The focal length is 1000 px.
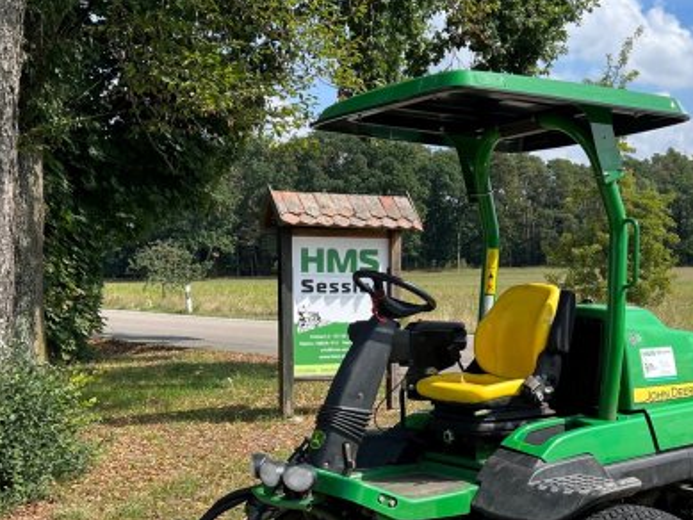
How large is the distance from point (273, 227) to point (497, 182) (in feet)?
16.0

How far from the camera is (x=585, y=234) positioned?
69.3 feet

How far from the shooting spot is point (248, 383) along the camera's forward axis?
12613 mm

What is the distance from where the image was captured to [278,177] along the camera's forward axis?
7068 centimetres

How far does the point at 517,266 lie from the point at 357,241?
45.2 meters

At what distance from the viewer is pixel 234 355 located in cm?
1718

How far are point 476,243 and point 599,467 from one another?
7.13 feet

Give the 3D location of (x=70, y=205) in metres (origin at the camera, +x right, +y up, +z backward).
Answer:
(-3.53, 0.67, -13.40)

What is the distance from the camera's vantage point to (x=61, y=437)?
23.3 ft

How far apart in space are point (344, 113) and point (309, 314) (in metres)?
5.90

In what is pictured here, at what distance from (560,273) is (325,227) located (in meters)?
15.1

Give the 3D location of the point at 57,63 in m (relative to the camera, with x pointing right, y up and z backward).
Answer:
(-2.87, 1.95, -10.59)

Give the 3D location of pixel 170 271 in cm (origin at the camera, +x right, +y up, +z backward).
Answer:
(-601, -45, -3515)

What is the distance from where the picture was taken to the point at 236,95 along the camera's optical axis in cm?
936

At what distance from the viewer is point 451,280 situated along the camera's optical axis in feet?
160

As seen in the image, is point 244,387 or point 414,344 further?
point 244,387

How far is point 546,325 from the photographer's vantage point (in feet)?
13.9

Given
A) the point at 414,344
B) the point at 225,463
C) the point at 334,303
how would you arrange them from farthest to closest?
the point at 334,303 → the point at 225,463 → the point at 414,344

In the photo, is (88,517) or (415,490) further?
(88,517)

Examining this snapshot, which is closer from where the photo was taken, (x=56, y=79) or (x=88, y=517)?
(x=88, y=517)

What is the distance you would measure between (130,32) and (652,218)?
1415 centimetres

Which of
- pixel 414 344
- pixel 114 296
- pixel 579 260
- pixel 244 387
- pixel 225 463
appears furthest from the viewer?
pixel 114 296

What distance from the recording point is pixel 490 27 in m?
12.7
